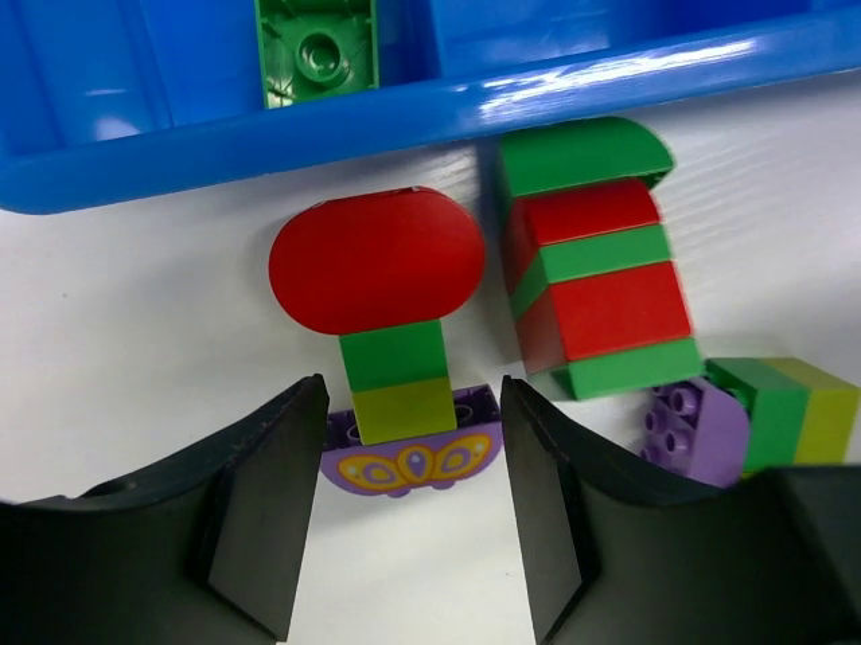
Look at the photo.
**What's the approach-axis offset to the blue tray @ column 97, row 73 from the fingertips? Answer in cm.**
4.3 cm

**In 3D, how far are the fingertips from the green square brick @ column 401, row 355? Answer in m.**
0.016 m

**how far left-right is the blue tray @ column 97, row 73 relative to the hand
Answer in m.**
left 0.073 m

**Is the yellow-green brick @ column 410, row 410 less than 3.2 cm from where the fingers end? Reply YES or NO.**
YES

